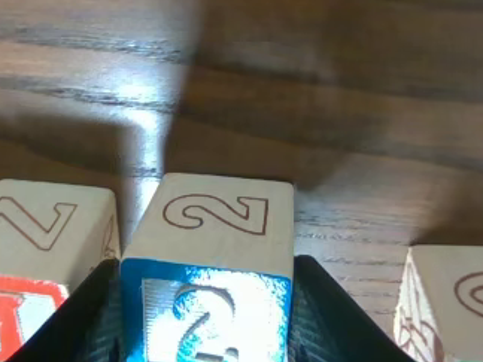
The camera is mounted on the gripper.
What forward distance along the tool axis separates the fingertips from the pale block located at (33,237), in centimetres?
0.7 centimeters

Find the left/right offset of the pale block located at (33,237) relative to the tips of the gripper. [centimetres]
3.4 centimeters left

